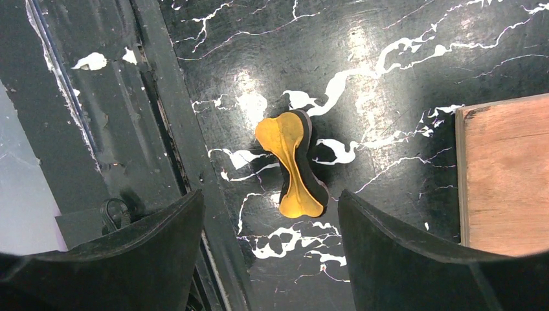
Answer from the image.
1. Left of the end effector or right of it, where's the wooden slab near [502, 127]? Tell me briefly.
Right, that's it.
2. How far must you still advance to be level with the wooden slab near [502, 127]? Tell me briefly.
The wooden slab near [502, 127] is 1.7 in ahead.
